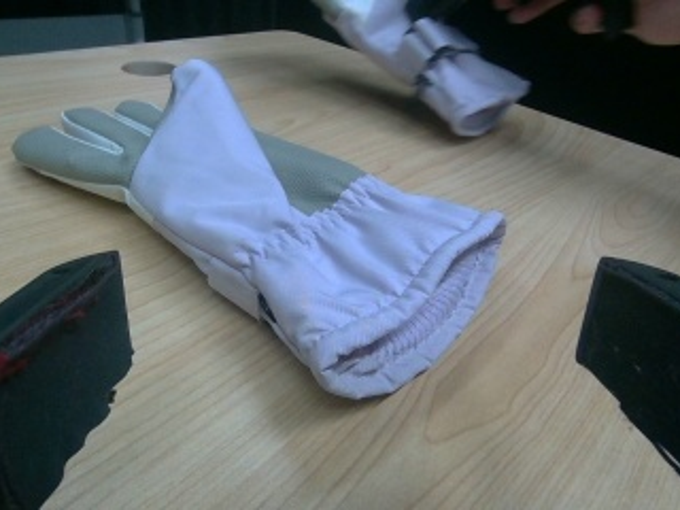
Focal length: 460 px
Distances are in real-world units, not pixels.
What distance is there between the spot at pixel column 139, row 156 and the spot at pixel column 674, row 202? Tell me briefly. Best guess: 331 mm.
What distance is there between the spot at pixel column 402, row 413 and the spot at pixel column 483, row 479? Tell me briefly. Best guess: 30 mm.
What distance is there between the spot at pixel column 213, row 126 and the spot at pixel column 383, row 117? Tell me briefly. Best guess: 207 mm.
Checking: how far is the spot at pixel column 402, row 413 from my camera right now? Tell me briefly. Estimated at 153 mm.
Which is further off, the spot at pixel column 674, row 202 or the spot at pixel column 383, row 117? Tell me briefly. I think the spot at pixel column 383, row 117.
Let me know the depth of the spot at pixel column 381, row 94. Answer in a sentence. The camera is 429 mm from the spot at pixel column 381, row 94.
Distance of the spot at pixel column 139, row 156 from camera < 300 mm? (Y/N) Y
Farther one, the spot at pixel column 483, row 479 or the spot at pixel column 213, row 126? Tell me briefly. The spot at pixel column 213, row 126 is farther.
